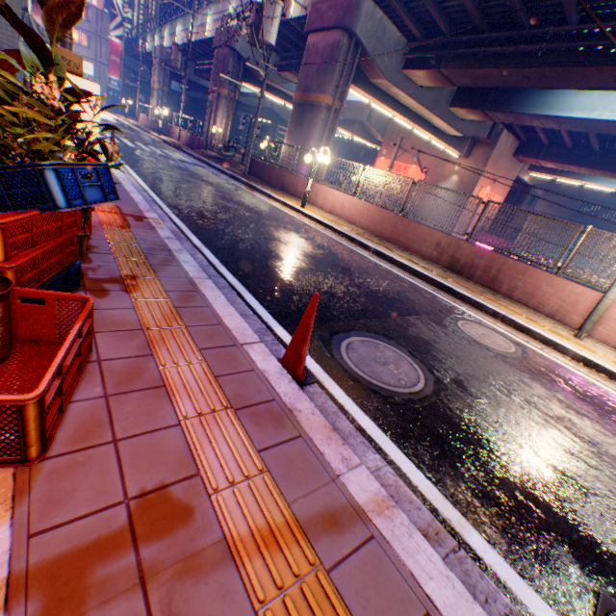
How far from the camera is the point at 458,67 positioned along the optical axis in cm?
1494

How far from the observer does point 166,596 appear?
45.2 inches

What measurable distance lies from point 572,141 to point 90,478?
3432cm

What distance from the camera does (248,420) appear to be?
2.01 m

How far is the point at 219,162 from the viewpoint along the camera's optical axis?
22.1 m

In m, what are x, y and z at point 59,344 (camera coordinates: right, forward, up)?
(-1.66, 2.06, -0.24)

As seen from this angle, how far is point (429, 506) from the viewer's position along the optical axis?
2.09 metres

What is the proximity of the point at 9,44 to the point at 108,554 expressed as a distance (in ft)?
52.0

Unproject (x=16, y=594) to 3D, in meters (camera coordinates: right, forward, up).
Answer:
(-0.98, 1.04, -0.97)

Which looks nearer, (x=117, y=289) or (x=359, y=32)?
(x=117, y=289)

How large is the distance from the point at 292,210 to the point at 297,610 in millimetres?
12622

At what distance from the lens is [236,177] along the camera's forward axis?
16359mm

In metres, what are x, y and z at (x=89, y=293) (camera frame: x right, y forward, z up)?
(-1.94, 2.74, 0.13)

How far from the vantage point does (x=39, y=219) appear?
2.05m

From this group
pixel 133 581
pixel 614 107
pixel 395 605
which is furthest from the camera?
pixel 614 107

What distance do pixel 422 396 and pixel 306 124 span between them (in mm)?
18114

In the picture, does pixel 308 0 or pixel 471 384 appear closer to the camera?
pixel 471 384

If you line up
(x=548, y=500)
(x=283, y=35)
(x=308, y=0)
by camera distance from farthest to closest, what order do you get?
1. (x=283, y=35)
2. (x=308, y=0)
3. (x=548, y=500)

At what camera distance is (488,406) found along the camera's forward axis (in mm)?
3510

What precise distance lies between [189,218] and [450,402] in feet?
20.5

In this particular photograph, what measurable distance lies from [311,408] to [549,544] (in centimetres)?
186

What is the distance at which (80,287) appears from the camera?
276 cm
